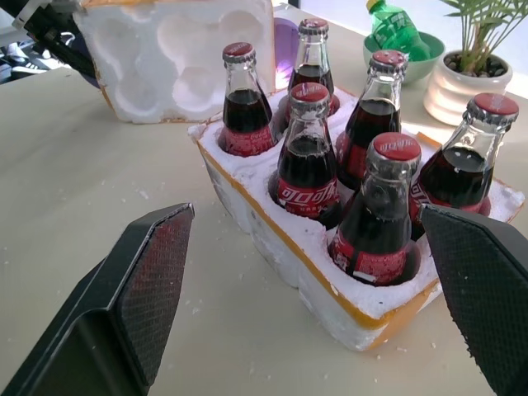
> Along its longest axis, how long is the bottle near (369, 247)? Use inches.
3.7
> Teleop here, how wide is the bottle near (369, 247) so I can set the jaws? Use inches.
1.4
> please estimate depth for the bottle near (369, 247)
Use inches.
7.9
